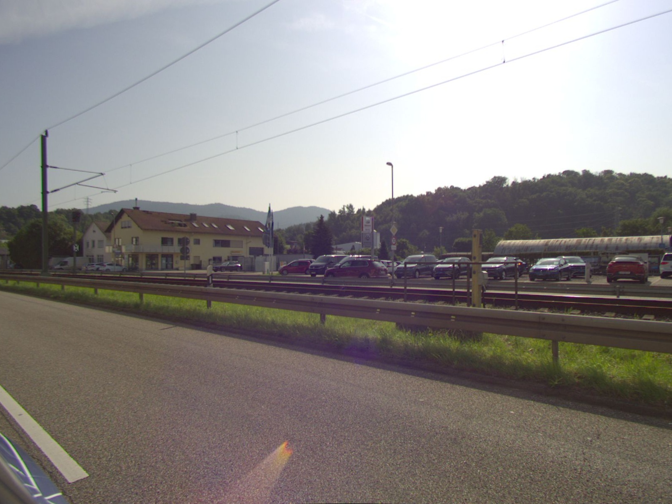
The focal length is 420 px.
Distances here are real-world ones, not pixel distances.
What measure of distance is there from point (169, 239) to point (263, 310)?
65.0m

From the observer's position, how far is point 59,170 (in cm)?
2874

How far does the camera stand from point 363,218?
3408 cm

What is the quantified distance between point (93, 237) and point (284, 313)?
84.8 m

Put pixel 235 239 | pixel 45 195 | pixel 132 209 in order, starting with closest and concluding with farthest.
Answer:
pixel 45 195, pixel 132 209, pixel 235 239

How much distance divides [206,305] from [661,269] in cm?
2849

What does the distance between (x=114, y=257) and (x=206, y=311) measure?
229ft

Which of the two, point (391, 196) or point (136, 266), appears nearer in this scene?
point (391, 196)

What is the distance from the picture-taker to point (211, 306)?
11.6 metres

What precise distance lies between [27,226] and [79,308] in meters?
83.8

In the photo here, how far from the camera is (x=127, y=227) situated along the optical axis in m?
69.1

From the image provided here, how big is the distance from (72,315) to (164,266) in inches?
2399

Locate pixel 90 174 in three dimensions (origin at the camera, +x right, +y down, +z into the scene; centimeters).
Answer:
(-1716, -526, 3008)

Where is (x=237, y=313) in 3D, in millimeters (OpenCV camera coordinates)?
(-2425, 1458, 10410)

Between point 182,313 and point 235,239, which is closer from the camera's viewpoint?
point 182,313

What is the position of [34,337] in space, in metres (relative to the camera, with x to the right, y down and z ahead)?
(-6.03, 1.66, 8.65)

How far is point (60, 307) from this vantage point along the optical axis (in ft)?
47.3

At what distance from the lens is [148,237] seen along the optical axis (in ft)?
220

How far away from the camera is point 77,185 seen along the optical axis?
2943 centimetres

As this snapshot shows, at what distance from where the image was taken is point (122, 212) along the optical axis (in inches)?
2705

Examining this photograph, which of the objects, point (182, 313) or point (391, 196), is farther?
point (391, 196)

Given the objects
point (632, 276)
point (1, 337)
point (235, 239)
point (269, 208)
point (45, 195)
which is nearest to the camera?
point (1, 337)

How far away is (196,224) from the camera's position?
7682 cm
